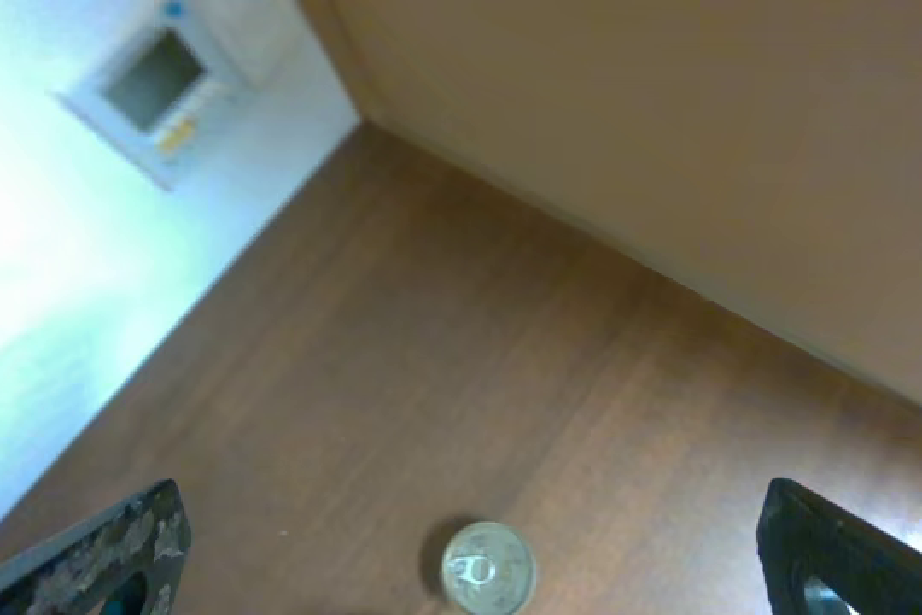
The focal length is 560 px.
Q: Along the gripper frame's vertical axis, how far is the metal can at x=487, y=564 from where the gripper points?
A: down 0.309 metres
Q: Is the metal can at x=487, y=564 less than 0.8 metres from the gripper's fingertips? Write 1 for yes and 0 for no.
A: 1
